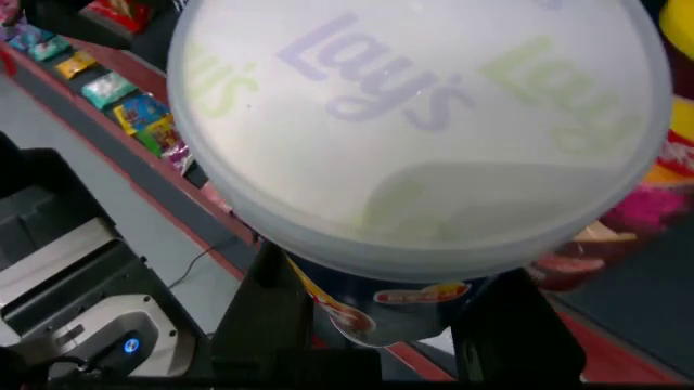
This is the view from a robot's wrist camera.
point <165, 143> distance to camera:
96.4 centimetres
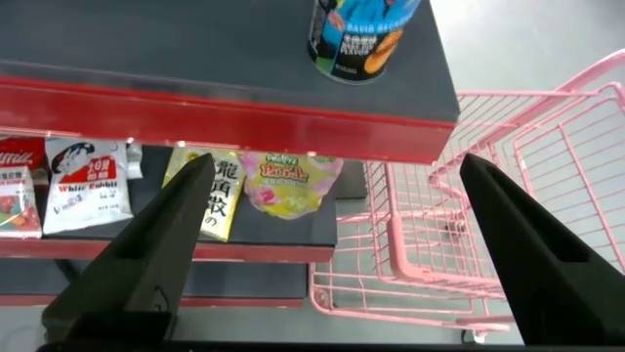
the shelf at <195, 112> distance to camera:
23.0 centimetres
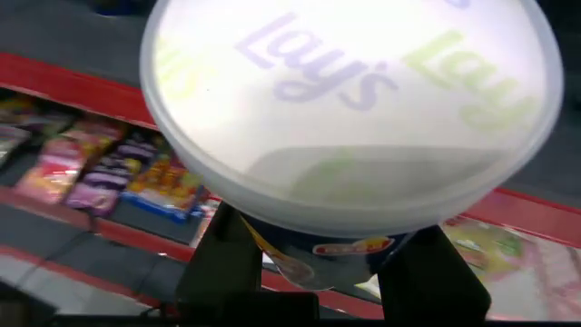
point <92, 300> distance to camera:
96.7 centimetres
